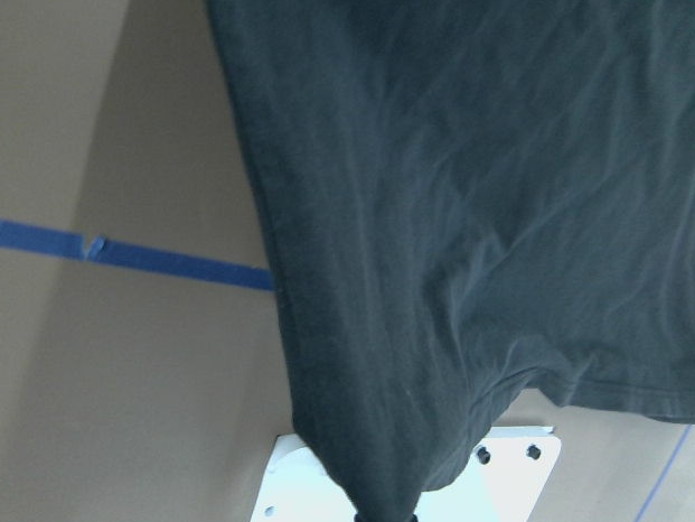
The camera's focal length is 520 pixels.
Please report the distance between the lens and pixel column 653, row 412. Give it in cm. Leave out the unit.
44.0
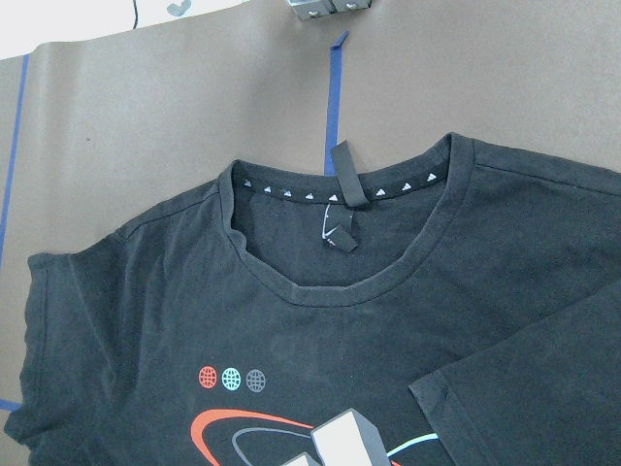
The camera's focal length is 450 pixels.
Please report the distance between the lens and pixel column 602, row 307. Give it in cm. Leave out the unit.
27.4
